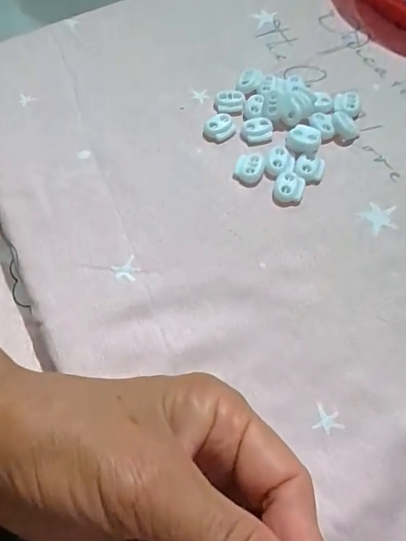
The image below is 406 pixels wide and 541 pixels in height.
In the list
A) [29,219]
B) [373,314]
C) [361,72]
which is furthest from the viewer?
[361,72]

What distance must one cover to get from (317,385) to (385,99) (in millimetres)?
215

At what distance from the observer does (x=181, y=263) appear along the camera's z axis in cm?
24.3

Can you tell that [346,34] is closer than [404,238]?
No

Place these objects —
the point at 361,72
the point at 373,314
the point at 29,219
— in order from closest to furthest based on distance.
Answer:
the point at 373,314 < the point at 29,219 < the point at 361,72

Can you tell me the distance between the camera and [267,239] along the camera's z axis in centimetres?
25.1

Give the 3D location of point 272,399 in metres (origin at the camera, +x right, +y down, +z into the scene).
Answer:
(0.035, 0.065, 0.208)

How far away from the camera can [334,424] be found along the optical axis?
0.661 feet

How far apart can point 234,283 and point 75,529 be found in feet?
0.452

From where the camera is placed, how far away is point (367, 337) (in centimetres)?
22.2

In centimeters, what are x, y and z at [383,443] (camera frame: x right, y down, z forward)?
(8.6, 8.2, 19.6)

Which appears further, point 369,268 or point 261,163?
point 261,163

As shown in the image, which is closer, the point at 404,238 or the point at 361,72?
the point at 404,238

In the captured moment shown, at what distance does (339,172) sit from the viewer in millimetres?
271

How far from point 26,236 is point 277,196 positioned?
0.160 meters

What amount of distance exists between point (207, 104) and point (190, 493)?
26.2 cm

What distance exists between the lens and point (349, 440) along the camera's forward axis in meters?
0.198

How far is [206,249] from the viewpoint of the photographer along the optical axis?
248 millimetres

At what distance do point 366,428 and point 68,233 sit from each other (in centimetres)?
20.1

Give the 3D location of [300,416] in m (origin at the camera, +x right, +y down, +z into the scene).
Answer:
(0.048, 0.072, 0.204)

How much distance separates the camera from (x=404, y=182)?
10.54 inches

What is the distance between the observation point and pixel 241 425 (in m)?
0.151

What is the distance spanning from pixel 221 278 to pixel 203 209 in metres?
0.050
